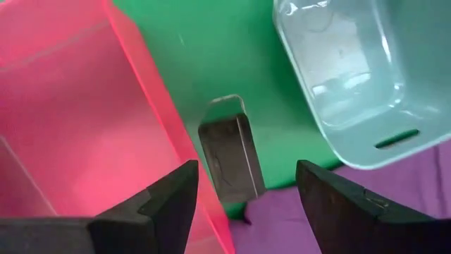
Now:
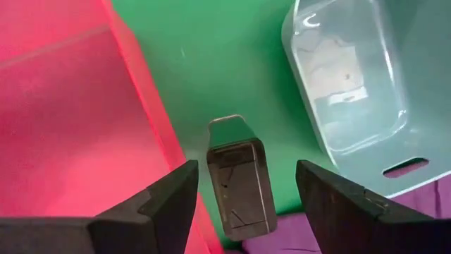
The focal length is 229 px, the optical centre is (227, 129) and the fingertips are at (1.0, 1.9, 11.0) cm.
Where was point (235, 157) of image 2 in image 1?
[223, 132]
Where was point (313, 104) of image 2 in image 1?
[305, 83]
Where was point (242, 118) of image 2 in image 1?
[239, 97]
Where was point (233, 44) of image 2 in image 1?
[228, 29]
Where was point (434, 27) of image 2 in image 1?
out of view
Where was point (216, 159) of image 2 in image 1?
[206, 133]
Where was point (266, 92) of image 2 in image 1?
[261, 73]
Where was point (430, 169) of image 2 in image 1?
[420, 140]
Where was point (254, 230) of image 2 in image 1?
[245, 195]
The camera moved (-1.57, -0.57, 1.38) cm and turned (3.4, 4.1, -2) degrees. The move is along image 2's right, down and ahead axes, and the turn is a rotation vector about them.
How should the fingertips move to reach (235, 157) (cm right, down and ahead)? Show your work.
Match in image 1: (223, 132)
Lens distortion: small
With the camera's turn undone = (223, 132) rotated by (-3.4, -4.1, 2) degrees = (206, 145)
Shift in x = 206 - 235 = -29 px
Pixels from centre = 206 - 227 = -21 px
Depth = (focal length * move right - pixels from centre * move ahead) / shift = (229 * (-1.57) - (-21) * 1.38) / (-29) = (-359.53 - (-28.98)) / (-29) = -330.55 / (-29) = 11.4 cm
Right of the camera = (x - centre x) * depth / focal length = (235 - 227) * 11.4 / 229 = 0.4 cm
Down from the camera = (y - centre y) * depth / focal length = (157 - 129) * 11.4 / 229 = 1.4 cm
Offset = (right, down, depth) - fingertips = (0.4, 1.4, 11.4) - (1.0, 1.9, 11.0) = (-0.6, -0.5, 0.4) cm
Between the fingers? maybe
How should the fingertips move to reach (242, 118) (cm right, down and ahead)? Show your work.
Match in image 1: (239, 97)
Lens distortion: small
With the camera's turn undone = (239, 97) rotated by (-3.4, -4.1, 2) degrees = (223, 111)
Shift in x = 223 - 242 = -19 px
Pixels from centre = 223 - 227 = -4 px
Depth = (focal length * move right - pixels from centre * move ahead) / shift = (229 * (-1.57) - (-4) * 1.38) / (-19) = (-359.53 - (-5.52)) / (-19) = -354.01 / (-19) = 18.6 cm
Right of the camera = (x - centre x) * depth / focal length = (242 - 227) * 18.6 / 229 = 1.2 cm
Down from the camera = (y - centre y) * depth / focal length = (118 - 129) * 18.6 / 229 = -0.9 cm
Offset = (right, down, depth) - fingertips = (1.2, -0.9, 18.6) - (1.0, 1.9, 11.0) = (0.2, -2.8, 7.6) cm
Between the fingers? no
